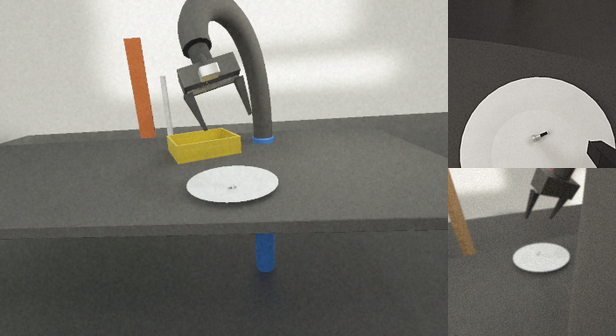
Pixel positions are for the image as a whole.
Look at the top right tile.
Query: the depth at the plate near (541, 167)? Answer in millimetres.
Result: 240 millimetres
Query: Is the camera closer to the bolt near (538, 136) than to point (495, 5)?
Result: yes
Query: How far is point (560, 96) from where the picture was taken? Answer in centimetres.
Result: 26.9 centimetres
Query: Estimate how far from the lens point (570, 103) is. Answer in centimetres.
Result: 26.3 centimetres
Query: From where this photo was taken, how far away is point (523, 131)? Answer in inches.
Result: 10.4 inches
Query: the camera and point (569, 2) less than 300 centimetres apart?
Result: yes
